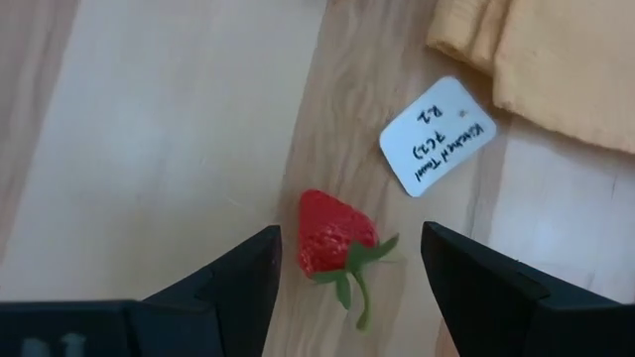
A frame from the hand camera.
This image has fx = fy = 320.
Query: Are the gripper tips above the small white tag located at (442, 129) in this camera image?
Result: No.
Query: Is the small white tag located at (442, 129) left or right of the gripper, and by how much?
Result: Just about 1.8 in to the right.
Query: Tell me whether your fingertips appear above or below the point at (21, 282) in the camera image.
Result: The fingertips appear above the point at (21, 282) in the camera image.
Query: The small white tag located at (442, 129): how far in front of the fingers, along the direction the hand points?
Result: That'd be 2.0 in.
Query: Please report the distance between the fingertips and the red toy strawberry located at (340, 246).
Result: I'd put it at 0.2 in.
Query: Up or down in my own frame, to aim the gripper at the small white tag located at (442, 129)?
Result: You'd move up.
